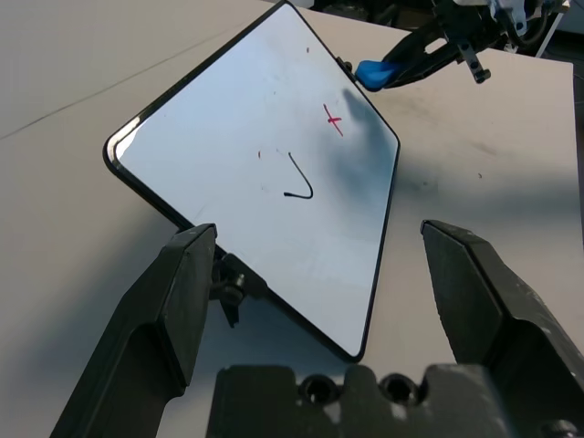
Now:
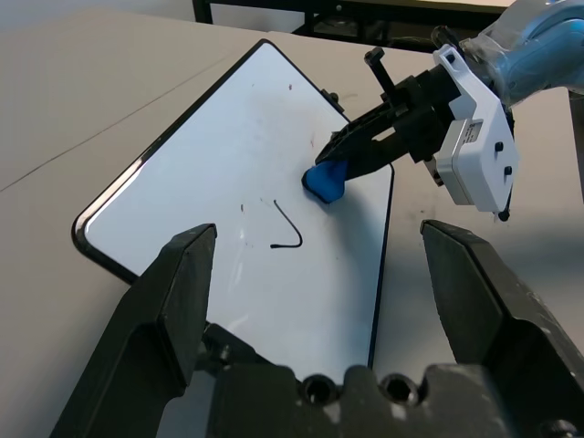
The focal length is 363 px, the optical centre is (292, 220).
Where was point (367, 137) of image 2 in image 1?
moved
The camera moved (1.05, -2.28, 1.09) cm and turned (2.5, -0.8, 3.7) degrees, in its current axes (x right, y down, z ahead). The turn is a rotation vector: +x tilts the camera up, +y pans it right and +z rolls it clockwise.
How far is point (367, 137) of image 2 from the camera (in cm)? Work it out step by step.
In image 1: it moved, so can't triangulate
Depth ≈ 27.4 cm
